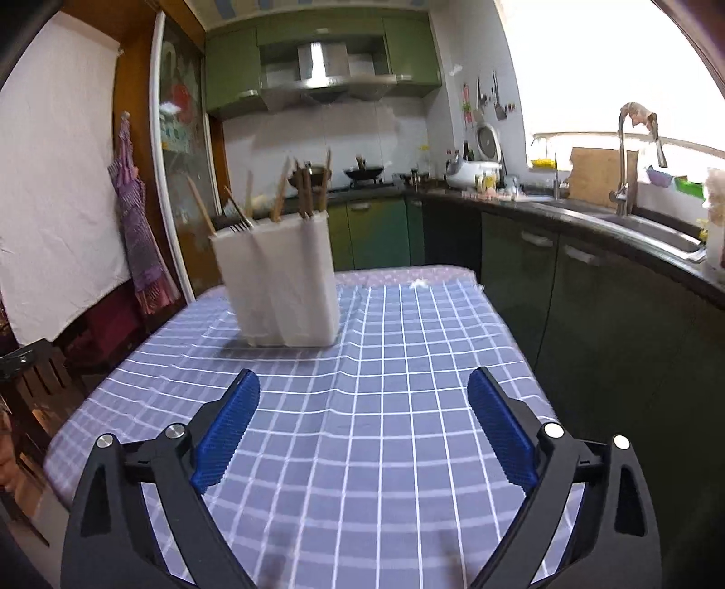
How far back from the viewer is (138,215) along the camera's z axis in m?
0.95

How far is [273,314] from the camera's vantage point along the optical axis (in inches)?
13.19

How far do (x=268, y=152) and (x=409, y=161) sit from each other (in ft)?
3.89

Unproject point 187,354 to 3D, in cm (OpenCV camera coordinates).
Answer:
(-25.9, 8.3, 35.6)

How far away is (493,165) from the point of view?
4.417ft

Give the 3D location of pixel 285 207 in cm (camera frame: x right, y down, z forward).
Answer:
(-48.7, -59.7, 170.8)

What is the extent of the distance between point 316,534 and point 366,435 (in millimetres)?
98

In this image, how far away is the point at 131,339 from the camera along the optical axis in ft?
3.74

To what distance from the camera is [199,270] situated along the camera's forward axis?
137.8 centimetres

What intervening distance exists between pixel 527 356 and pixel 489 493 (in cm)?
84.8

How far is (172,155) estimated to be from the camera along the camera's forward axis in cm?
108.4

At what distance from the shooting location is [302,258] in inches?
11.50

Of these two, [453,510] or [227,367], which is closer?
[453,510]

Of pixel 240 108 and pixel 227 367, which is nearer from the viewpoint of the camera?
pixel 227 367

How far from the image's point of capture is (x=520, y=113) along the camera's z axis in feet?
3.64

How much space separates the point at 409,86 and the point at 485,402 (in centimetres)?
229.4

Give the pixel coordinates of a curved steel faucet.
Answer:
[621, 157]

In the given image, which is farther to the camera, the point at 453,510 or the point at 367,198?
the point at 367,198
